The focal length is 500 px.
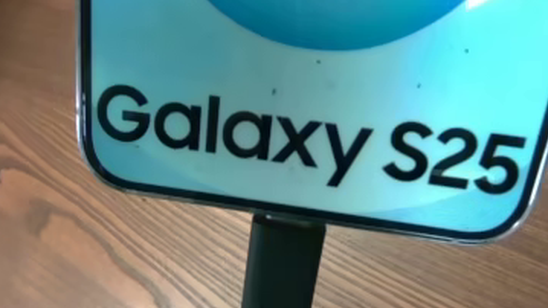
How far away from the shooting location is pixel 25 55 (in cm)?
66.8

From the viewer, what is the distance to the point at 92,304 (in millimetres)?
497

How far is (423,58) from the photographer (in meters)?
0.072

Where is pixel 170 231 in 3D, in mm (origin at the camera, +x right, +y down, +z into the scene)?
(-99, 74, 469)

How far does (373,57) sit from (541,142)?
2.8 centimetres

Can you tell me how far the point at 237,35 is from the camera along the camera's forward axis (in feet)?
0.237

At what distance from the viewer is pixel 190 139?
7.6 centimetres

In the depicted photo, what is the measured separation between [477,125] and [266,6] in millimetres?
35

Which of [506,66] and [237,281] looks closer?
[506,66]

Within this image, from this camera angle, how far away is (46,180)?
582 mm

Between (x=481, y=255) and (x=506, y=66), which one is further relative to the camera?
(x=481, y=255)

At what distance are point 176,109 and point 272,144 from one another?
0.051 feet

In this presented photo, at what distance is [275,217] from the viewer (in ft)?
0.261

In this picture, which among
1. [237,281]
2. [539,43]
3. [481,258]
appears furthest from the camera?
[237,281]

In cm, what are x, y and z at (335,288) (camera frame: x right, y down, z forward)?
(4.7, 10.4, 37.4)

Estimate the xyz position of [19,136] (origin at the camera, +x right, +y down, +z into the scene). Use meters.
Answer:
(-0.327, -0.022, 0.632)

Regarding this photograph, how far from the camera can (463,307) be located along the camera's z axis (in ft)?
1.073

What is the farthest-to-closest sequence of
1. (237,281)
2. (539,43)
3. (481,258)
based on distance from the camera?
(237,281) > (481,258) > (539,43)

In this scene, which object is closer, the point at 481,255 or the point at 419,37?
the point at 419,37

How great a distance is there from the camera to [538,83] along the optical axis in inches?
2.82

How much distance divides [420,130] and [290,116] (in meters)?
0.019

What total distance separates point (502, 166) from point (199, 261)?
395mm
